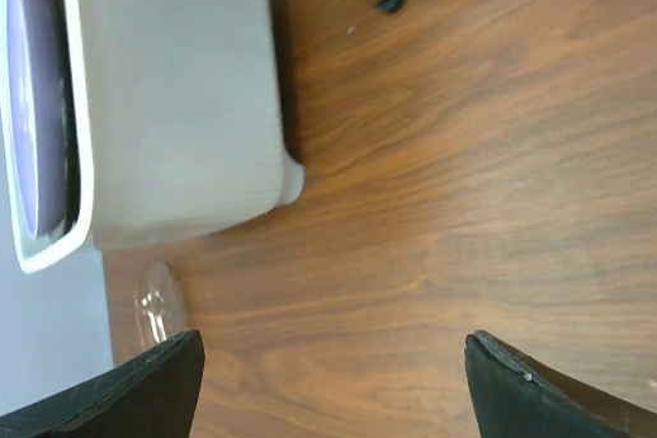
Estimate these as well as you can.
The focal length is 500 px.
The fingertips would come level with the lilac plate at (34,67) after a forward move of 20.7cm.
The off-center distance of the lilac plate at (34,67) from the gripper centerline is 18.1cm to the left.
